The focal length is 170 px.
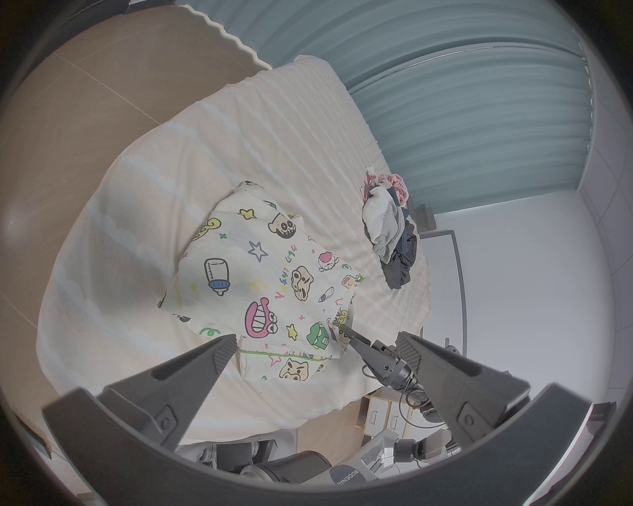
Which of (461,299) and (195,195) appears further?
(461,299)

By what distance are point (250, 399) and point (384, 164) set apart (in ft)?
4.467

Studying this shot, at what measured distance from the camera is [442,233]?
172.9 centimetres

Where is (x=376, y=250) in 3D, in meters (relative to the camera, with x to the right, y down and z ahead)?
(0.220, -0.011, 0.607)

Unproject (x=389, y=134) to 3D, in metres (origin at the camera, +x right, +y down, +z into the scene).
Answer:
(0.628, -1.018, 1.223)

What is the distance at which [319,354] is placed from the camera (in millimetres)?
254

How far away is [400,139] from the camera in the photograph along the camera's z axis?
1.233 metres

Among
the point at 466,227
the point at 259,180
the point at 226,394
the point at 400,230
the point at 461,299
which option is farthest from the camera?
the point at 466,227

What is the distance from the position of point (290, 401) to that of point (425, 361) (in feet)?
0.874

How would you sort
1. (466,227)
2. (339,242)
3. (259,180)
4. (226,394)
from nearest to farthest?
(226,394) → (259,180) → (339,242) → (466,227)

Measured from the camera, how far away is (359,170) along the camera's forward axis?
0.634 meters

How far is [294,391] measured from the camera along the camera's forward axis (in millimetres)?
235

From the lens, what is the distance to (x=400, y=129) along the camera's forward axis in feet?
3.759

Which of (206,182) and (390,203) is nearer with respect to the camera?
(206,182)

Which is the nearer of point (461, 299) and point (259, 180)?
point (259, 180)

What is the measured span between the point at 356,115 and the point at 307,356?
3.763 feet

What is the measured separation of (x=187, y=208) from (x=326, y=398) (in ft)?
1.390

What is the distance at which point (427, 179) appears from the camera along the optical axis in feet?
4.966

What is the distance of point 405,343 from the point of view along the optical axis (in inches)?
3.40

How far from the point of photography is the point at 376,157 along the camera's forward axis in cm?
93.4

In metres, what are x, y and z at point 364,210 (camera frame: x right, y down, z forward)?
(0.166, -0.146, 0.572)

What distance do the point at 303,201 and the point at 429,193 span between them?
6.489 feet

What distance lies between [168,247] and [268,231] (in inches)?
4.52
